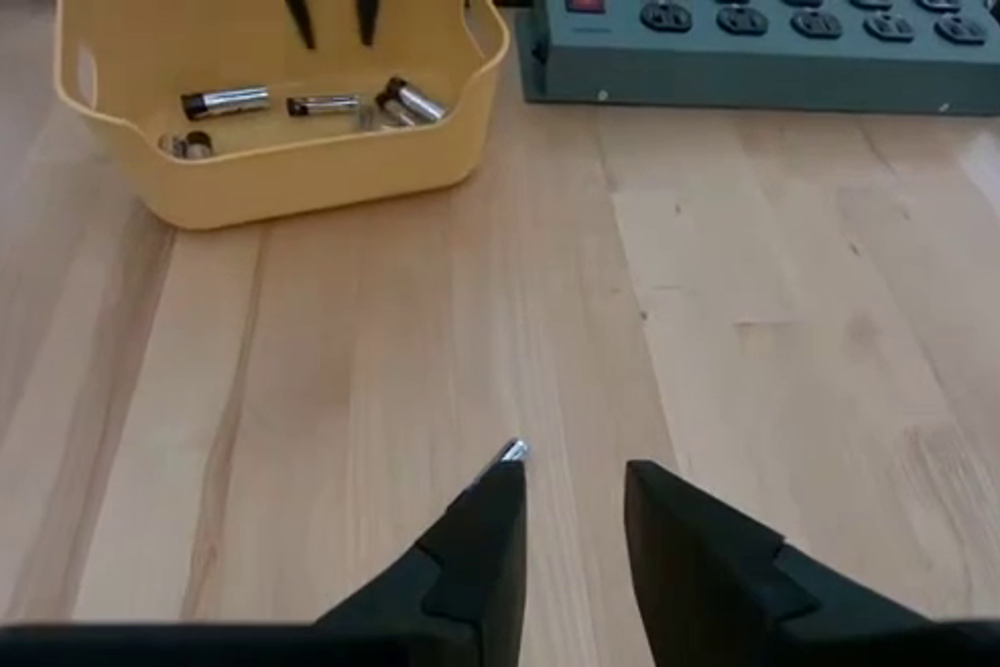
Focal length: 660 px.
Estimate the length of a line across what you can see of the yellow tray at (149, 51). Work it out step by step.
Real size ≈ 17.9 cm
Opposite edges: (82, 114), (488, 114)
Size in the image = 488 - 82 = 406 px
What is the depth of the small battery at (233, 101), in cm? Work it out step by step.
Real size ≈ 4.8 cm
Opposite edges: (184, 107), (269, 97)
Size in the image = sqrt((269 - 184)^2 + (107 - 97)^2) = 86 px
Distance = focal length * real size / size in the image = 660 * 4.8 / 86 = 36.8 cm
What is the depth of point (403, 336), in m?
0.314
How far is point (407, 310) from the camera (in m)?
0.323
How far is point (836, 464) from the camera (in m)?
0.291
